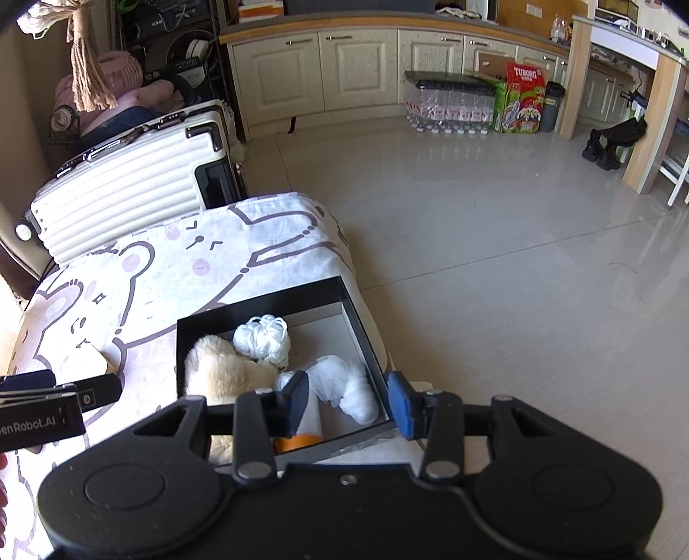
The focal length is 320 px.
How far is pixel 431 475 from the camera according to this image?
54 mm

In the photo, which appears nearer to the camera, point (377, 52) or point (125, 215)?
point (125, 215)

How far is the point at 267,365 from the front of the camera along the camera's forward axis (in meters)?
0.32

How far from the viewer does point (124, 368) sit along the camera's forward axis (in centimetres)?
33.4

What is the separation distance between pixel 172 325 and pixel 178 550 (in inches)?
15.95

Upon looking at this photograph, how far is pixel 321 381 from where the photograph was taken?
0.961 ft

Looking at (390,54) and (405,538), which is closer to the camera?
(405,538)

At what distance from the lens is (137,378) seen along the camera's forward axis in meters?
0.33

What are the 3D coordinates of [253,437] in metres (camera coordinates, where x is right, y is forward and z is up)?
(-0.023, 0.067, -0.032)

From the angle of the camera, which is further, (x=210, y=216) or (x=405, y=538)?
(x=210, y=216)

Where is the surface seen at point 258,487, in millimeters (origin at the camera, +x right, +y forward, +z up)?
(-18, 51, -35)

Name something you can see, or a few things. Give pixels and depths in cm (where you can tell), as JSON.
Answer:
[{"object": "orange cap", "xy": [301, 439]}, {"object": "box", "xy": [258, 304], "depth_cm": 34.1}]

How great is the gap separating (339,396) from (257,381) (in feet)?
0.27

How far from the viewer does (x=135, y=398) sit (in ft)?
1.02

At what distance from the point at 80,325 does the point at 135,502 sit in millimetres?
495

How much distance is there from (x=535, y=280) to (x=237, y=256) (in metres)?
0.60

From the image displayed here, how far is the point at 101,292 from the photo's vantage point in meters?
0.41

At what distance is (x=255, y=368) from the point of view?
0.30 m
